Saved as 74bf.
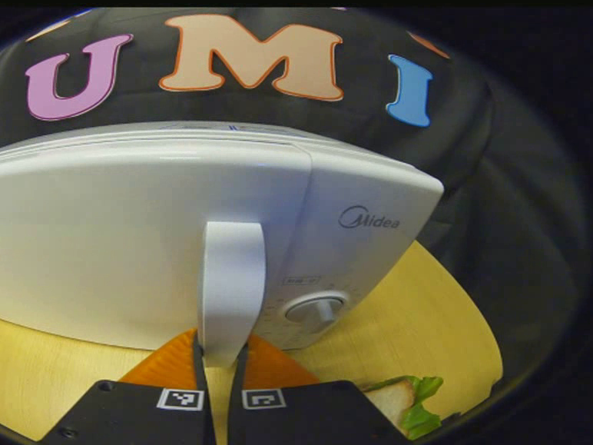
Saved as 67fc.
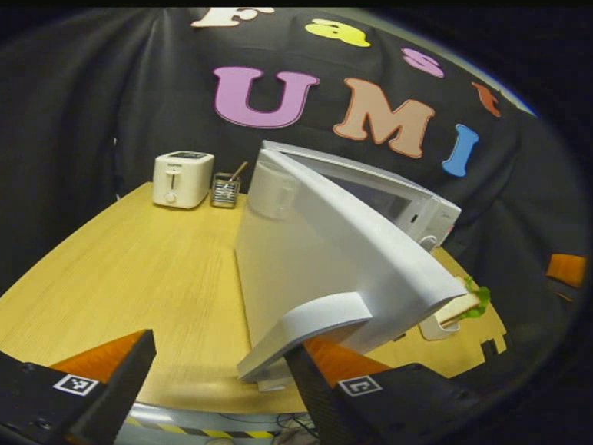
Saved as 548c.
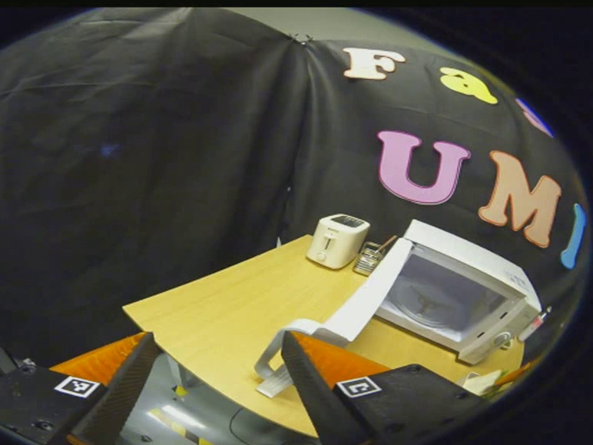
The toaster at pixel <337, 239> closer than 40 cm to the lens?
no

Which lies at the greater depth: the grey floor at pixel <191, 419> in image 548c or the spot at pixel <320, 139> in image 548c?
the spot at pixel <320, 139> in image 548c

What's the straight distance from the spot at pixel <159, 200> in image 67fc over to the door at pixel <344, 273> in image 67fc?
53.2 cm

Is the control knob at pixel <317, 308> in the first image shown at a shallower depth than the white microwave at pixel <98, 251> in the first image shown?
no

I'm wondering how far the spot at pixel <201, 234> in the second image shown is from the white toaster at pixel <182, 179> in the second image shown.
16.1 cm

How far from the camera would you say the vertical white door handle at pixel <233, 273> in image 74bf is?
9.0 cm

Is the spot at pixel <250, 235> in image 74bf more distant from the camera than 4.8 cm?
yes

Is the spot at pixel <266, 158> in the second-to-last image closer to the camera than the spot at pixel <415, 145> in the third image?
yes

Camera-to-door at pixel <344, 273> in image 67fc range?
15.0 cm

